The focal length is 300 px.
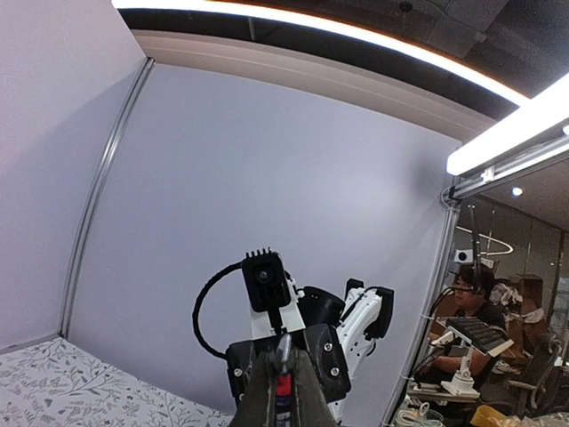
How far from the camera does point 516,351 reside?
3023 mm

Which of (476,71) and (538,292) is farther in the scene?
(538,292)

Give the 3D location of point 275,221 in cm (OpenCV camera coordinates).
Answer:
(-1.7, 3.0, 79.7)

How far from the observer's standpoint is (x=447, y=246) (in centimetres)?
76.7

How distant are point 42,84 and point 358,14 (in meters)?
2.350

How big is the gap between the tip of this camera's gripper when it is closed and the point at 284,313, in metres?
0.184

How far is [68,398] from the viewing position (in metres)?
0.454

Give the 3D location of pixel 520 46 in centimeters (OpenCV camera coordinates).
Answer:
(189.8, -129.2, 165.0)

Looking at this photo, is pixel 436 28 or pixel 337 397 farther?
pixel 436 28

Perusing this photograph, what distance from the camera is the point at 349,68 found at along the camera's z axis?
239.6 cm

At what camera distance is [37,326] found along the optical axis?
62.8cm

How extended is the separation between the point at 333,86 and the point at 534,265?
12.853ft

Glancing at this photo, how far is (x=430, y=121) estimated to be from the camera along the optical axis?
259.6cm

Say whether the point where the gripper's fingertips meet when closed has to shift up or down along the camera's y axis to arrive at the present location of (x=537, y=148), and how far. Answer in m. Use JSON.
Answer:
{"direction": "up", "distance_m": 0.163}

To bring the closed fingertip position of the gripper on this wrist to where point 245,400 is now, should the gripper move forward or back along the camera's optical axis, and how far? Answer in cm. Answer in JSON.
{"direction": "back", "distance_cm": 2.9}

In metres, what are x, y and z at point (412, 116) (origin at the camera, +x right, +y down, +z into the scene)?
(1.243, -0.884, 2.605)

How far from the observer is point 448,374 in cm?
116.0

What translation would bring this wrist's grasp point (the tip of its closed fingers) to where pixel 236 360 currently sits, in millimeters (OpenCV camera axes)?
(-38, 75, 138)

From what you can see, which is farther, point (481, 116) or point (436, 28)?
point (481, 116)

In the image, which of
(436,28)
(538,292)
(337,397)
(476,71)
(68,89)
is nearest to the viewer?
(337,397)

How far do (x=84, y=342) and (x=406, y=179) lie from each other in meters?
1.092

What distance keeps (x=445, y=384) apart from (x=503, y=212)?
351.7cm

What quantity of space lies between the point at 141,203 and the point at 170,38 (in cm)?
238.9

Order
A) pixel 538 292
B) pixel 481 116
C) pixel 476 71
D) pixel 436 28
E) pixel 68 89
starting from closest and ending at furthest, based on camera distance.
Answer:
pixel 68 89 → pixel 476 71 → pixel 436 28 → pixel 481 116 → pixel 538 292

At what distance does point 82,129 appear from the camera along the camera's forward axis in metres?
0.690

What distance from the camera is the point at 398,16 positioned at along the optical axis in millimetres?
1953

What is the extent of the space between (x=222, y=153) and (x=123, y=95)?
396 millimetres
